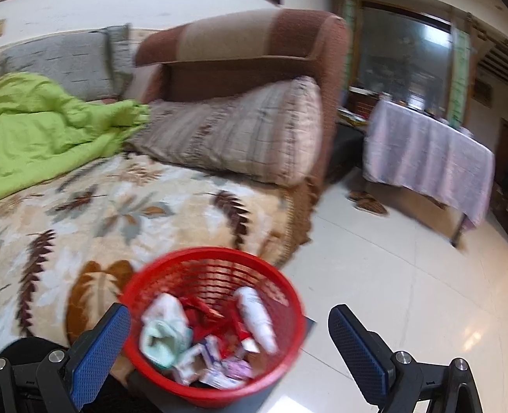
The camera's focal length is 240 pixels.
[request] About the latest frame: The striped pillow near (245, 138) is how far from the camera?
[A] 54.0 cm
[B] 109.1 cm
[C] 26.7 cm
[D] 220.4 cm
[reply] [A] 54.0 cm
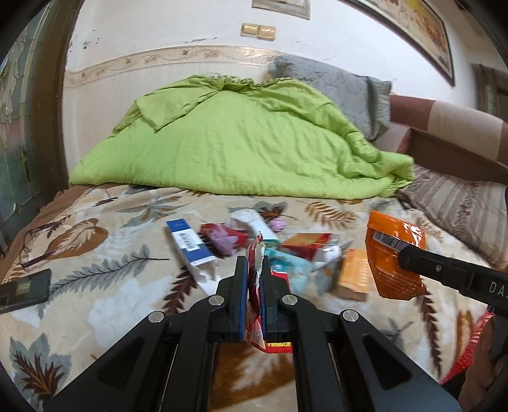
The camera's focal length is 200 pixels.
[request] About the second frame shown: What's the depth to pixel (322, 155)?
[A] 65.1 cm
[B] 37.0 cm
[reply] [A] 65.1 cm
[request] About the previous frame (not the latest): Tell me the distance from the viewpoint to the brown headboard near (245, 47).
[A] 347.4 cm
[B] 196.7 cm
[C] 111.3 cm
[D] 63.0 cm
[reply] [D] 63.0 cm
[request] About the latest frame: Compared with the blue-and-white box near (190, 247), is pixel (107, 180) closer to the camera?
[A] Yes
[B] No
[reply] [B] No
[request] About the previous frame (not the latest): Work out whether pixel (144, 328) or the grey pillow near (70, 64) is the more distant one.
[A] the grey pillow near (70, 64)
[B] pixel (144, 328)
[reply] [A] the grey pillow near (70, 64)
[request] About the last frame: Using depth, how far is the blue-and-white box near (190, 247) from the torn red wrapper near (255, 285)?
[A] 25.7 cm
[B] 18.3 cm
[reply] [B] 18.3 cm
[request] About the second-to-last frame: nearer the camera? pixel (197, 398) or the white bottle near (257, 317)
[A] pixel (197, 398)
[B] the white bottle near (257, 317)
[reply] [A] pixel (197, 398)
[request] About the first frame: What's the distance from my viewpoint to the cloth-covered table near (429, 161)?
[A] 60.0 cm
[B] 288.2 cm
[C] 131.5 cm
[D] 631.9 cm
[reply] [C] 131.5 cm
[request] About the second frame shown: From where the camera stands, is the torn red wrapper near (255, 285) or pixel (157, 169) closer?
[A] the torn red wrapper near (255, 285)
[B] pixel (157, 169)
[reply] [A] the torn red wrapper near (255, 285)
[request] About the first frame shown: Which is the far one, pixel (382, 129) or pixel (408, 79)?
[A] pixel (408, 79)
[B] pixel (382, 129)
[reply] [A] pixel (408, 79)
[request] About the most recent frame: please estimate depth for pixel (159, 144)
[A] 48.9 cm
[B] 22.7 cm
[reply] [A] 48.9 cm
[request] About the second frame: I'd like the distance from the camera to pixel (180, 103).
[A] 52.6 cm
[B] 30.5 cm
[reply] [A] 52.6 cm
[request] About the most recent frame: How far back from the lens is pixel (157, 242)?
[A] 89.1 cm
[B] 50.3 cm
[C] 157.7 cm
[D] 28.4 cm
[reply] [D] 28.4 cm
